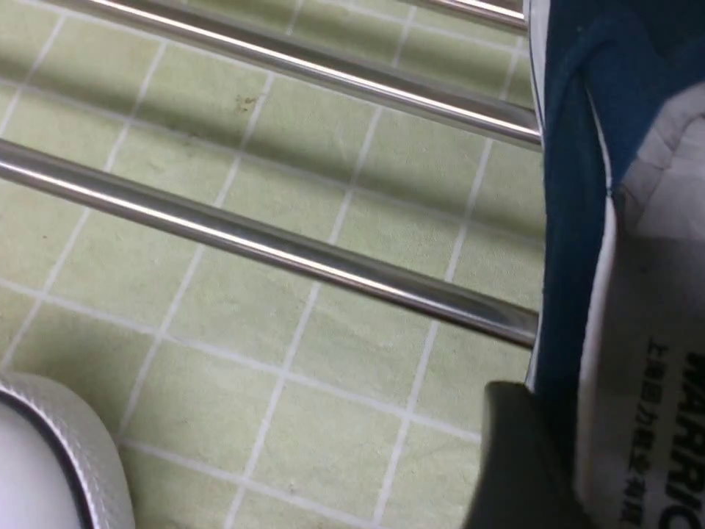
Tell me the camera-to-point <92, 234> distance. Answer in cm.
Around 23.0 cm.
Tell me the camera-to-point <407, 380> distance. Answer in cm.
Around 21.2 cm.
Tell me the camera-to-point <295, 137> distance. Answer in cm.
Around 23.7 cm.
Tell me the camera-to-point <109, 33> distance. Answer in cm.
Around 25.2 cm.
